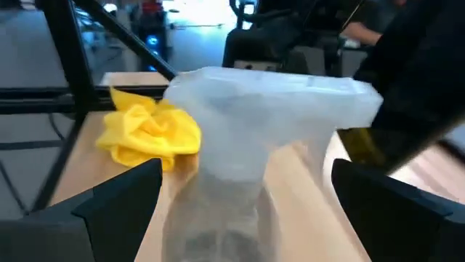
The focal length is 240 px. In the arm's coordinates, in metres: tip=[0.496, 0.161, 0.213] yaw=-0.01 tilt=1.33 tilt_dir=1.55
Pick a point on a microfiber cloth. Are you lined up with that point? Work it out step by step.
Microfiber cloth: pixel (152, 131)
Where the gripper would land if lowered straight down: below the image
Error right in the image ≈ -0.133 m
Error up in the image ≈ 0.245 m
Image right, in the arm's axes = (cos(yaw), sin(yaw)) = (cos(-0.01), sin(-0.01)) = (1.000, -0.010)
Image up, in the arm's axes = (-sin(yaw), cos(yaw)) = (0.010, 1.000)
Move = error right × image right + error up × image up = -0.133 × (1.000, -0.010) + 0.245 × (0.010, 1.000) = (-0.131, 0.246) m
Target = tip + move = (0.496, 0.161) + (-0.131, 0.246) = (0.365, 0.407) m
Length of the move = √((-0.131)² + 0.246²) = 0.279 m
Lined up (within 0.02 m)? 0.279 ≥ 0.02, so no
